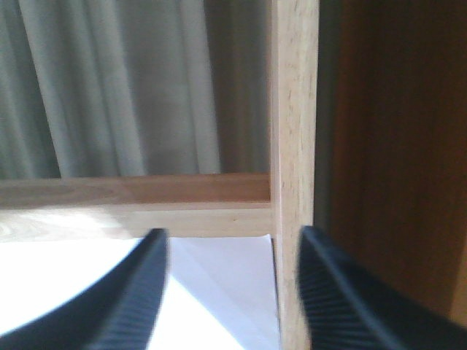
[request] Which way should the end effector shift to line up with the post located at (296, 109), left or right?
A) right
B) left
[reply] A
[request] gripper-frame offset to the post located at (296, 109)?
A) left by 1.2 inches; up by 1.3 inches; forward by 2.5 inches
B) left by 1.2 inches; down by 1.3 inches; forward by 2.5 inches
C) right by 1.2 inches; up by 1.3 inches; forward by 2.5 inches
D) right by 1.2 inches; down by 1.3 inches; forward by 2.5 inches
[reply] C
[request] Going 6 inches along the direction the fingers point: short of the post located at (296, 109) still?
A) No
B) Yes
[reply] A
